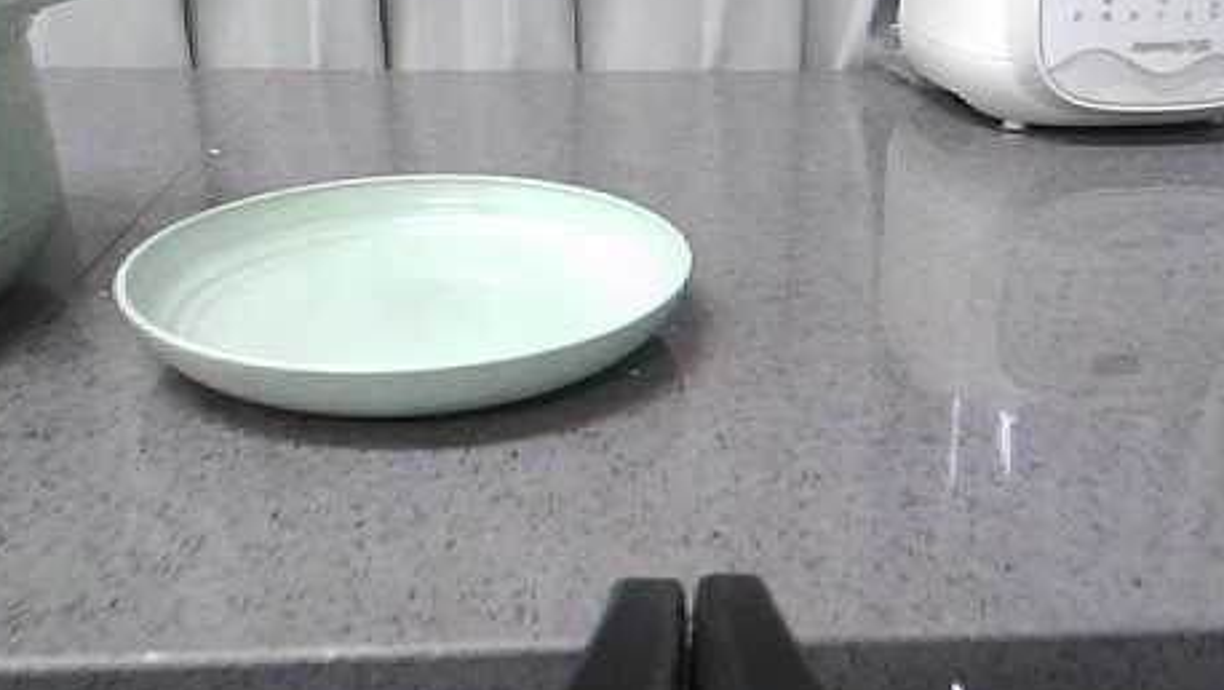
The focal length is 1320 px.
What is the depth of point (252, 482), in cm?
37.9
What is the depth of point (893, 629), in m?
0.323
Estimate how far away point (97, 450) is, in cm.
39.6
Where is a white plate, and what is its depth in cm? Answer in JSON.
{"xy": [399, 292], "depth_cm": 49.4}
